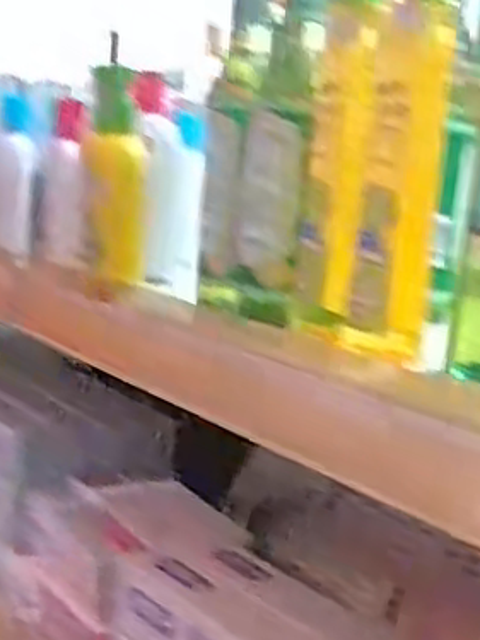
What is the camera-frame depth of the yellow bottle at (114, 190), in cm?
70.4
